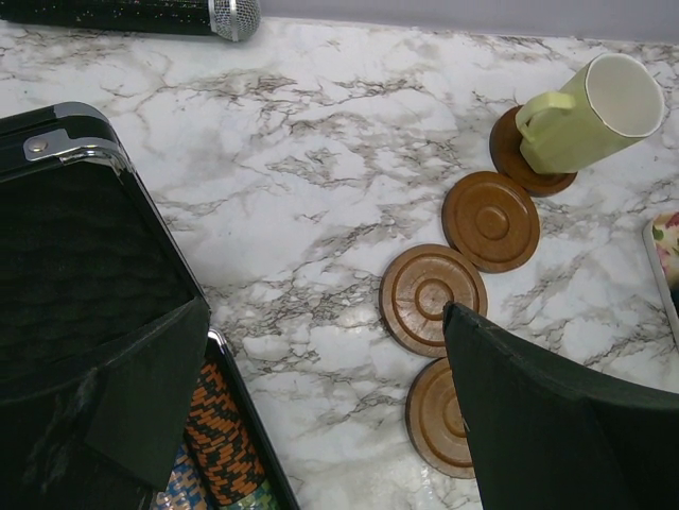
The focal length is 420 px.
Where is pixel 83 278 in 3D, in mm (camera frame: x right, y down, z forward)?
(-143, 10, 228)

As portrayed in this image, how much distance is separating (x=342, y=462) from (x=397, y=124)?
1.111ft

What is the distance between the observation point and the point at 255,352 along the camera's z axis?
1.200 feet

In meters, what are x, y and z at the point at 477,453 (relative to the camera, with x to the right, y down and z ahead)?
(0.037, 0.053, 0.114)

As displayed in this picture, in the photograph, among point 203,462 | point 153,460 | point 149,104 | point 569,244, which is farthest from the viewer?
point 569,244

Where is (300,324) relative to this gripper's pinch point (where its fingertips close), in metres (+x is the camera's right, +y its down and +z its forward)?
(-0.032, 0.040, 0.230)

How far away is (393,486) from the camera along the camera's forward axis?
366 millimetres

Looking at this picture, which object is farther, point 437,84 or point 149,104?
point 437,84

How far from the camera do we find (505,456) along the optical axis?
0.311ft

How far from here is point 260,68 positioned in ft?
1.40

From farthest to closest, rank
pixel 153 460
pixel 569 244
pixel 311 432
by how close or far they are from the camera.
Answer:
pixel 569 244 > pixel 311 432 > pixel 153 460

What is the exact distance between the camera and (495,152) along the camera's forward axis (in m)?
0.46

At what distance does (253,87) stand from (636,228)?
464 mm

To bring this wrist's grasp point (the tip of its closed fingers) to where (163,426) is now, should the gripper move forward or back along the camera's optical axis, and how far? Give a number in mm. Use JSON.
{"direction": "back", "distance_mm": 37}

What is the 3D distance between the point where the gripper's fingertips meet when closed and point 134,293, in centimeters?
17.5

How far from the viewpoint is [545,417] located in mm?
76

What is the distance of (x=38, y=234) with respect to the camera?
182 millimetres

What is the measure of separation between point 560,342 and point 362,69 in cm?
36.0

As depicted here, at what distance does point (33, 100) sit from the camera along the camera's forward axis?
37.1cm

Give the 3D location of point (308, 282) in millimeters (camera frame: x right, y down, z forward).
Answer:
(-32, 21, 389)

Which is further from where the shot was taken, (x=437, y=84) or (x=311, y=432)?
(x=437, y=84)

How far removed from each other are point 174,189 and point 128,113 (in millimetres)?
87

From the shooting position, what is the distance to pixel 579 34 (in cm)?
53.6

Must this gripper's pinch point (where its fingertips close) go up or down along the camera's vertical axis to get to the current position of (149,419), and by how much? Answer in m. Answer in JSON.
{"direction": "down", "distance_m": 0.021}

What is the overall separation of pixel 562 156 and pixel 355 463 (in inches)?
13.85

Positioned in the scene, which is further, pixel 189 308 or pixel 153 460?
pixel 189 308

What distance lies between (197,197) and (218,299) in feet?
0.32
